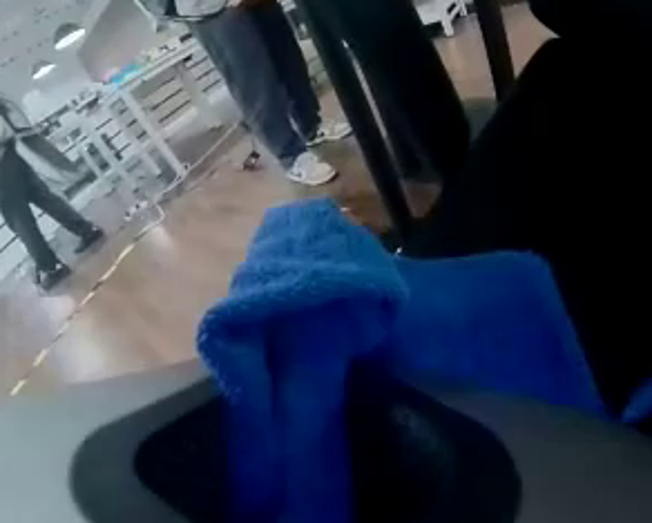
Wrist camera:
### Work out how far the point at x=255, y=325 is from the camera's viewpoint. Use inches. Answer in a sentence.
Judging by eye, the point at x=255, y=325 is 3.4 inches from the camera.

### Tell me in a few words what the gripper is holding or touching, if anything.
a blue fuzzy cloth

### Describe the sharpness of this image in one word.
Blurry

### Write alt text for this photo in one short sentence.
A tilted view of blue fabric in front of a gripper, with people standing on a wooden floor behind it.

